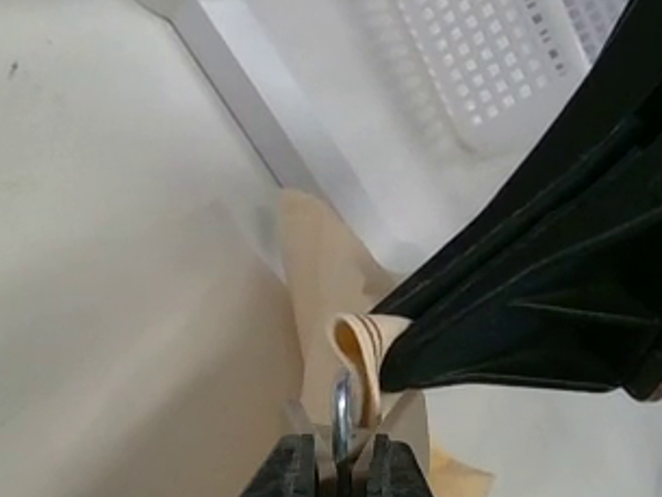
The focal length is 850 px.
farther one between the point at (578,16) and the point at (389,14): the point at (578,16)
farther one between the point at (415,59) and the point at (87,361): the point at (415,59)
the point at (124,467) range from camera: 27.5 centimeters
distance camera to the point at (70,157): 31.4 centimeters
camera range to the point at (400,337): 19.3 centimeters
